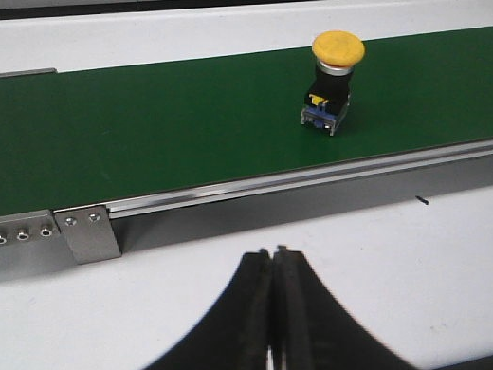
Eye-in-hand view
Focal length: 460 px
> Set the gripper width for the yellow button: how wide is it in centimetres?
~3.7 cm
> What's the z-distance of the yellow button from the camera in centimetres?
~33.2 cm
